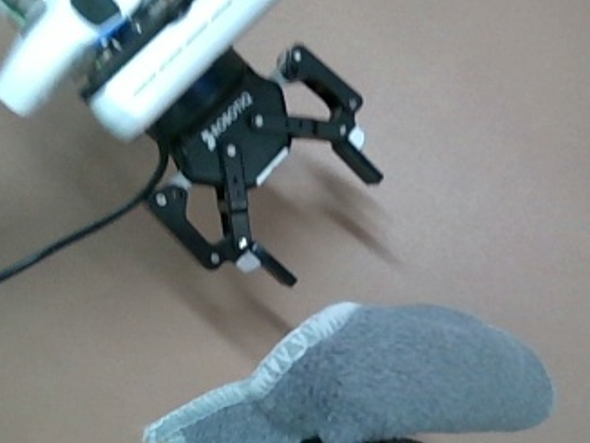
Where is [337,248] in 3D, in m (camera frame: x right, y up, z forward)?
(0.036, -0.023, 0.581)

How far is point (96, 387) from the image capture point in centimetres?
59.1

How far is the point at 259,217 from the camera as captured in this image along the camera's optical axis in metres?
0.597

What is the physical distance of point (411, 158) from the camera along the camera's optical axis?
23.08 inches

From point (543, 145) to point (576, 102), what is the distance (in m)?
0.048

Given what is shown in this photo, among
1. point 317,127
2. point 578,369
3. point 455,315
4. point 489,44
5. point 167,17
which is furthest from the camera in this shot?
point 489,44

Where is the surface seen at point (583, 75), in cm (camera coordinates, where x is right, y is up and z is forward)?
(24.8, 12.6, 57.7)

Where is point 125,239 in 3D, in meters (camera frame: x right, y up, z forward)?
(-0.140, -0.015, 0.612)

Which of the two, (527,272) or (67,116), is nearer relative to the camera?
(527,272)

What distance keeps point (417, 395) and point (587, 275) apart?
1.407ft

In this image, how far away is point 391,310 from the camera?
177 millimetres

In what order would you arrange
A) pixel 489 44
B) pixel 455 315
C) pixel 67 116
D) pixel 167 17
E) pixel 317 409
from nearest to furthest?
1. pixel 317 409
2. pixel 455 315
3. pixel 167 17
4. pixel 489 44
5. pixel 67 116

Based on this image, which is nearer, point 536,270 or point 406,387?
point 406,387

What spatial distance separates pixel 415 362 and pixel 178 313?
44.1cm

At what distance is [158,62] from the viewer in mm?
371

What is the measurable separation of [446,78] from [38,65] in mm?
347

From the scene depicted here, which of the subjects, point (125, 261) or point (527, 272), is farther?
point (125, 261)

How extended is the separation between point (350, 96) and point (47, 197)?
0.297m

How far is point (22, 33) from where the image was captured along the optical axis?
1.224 feet

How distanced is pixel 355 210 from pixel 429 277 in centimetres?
8.3

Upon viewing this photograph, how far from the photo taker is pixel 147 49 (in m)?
0.369

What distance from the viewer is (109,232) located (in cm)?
61.6

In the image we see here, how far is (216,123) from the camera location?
44.1 cm
